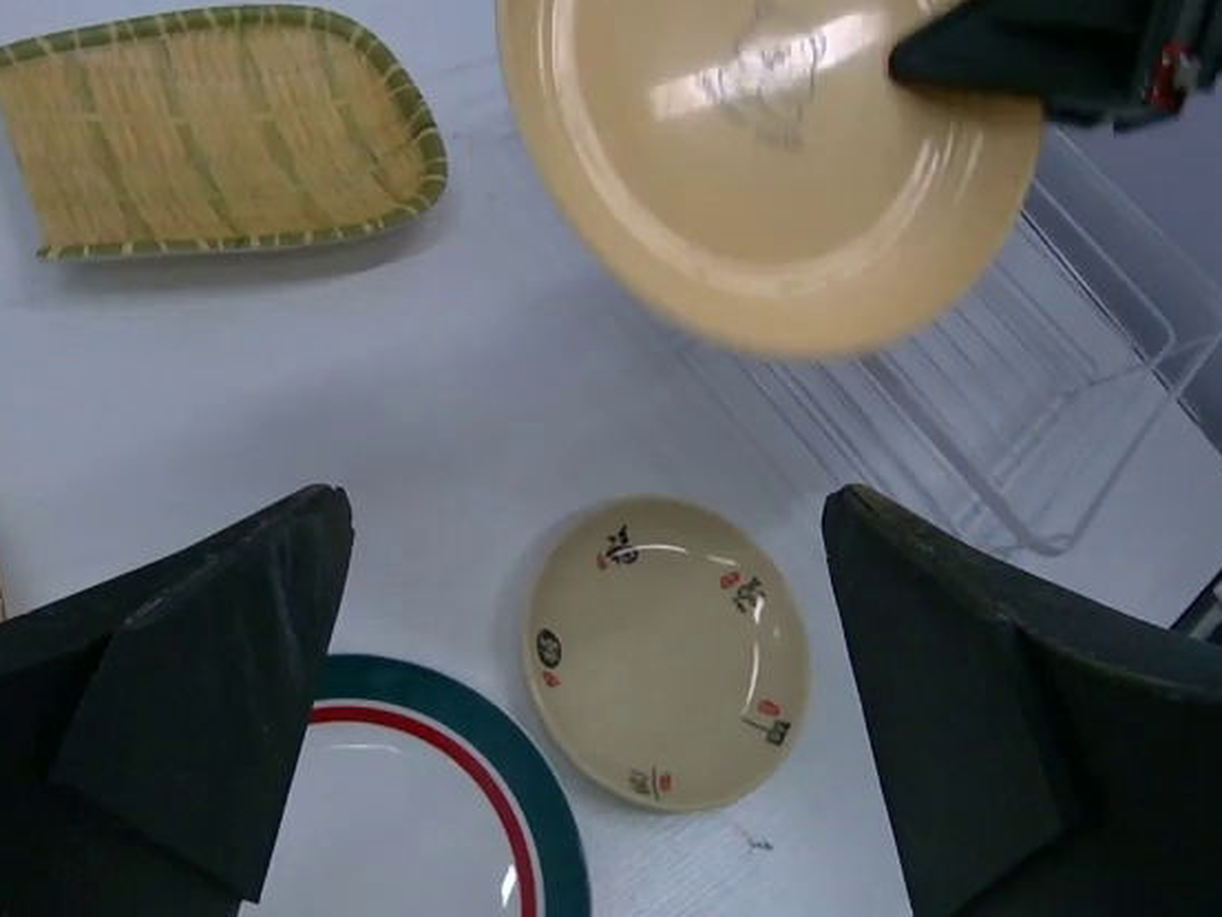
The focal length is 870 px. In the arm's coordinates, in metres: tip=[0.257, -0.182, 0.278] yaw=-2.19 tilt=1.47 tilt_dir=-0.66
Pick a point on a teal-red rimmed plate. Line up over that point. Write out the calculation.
Teal-red rimmed plate: pixel (416, 820)
Spot straight below the gripper: (390, 764)
Gap right in the image ≈ 0.012 m
Gap up in the image ≈ -0.021 m
Image right, in the arm's axes = (cos(yaw), sin(yaw)) = (cos(-2.19), sin(-2.19)) = (-0.580, -0.814)
Image up, in the arm's axes = (-sin(yaw), cos(yaw)) = (0.814, -0.580)
Move = gap right * image right + gap up * image up = 0.012 * (-0.580, -0.814) + (-0.021) * (0.814, -0.580) = (-0.024, 0.002) m
Target = tip + move = (0.257, -0.182) + (-0.024, 0.002) = (0.233, -0.180) m
Distance to move = sqrt((-0.024)^2 + 0.002^2) = 0.024 m
Lined up before moving (within 0.02 m)? 0.024 >= 0.02, so no
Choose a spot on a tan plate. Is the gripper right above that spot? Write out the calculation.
Tan plate: pixel (770, 78)
Spot straight below the gripper: (390, 764)
Gap right in the image ≈ 0.072 m
Gap up in the image ≈ 0.184 m
Image right, in the arm's axes = (cos(yaw), sin(yaw)) = (cos(-2.19), sin(-2.19)) = (-0.580, -0.814)
Image up, in the arm's axes = (-sin(yaw), cos(yaw)) = (0.814, -0.580)
Move = gap right * image right + gap up * image up = 0.072 * (-0.580, -0.814) + 0.184 * (0.814, -0.580) = (0.108, -0.165) m
Target = tip + move = (0.257, -0.182) + (0.108, -0.165) = (0.365, -0.347) m
Distance to move = sqrt(0.108^2 + (-0.165)^2) = 0.197 m
Lined up (within 0.02 m)? 0.197 >= 0.02, so no
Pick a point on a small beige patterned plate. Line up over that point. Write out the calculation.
Small beige patterned plate: pixel (670, 652)
Spot straight below the gripper: (390, 764)
Gap right in the image ≈ 0.128 m
Gap up in the image ≈ 0.060 m
Image right, in the arm's axes = (cos(yaw), sin(yaw)) = (cos(-2.19), sin(-2.19)) = (-0.580, -0.814)
Image up, in the arm's axes = (-sin(yaw), cos(yaw)) = (0.814, -0.580)
Move = gap right * image right + gap up * image up = 0.128 * (-0.580, -0.814) + 0.060 * (0.814, -0.580) = (-0.025, -0.139) m
Target = tip + move = (0.257, -0.182) + (-0.025, -0.139) = (0.232, -0.321) m
Distance to move = sqrt((-0.025)^2 + (-0.139)^2) = 0.141 m
Lined up before moving (within 0.02 m)? 0.141 >= 0.02, so no
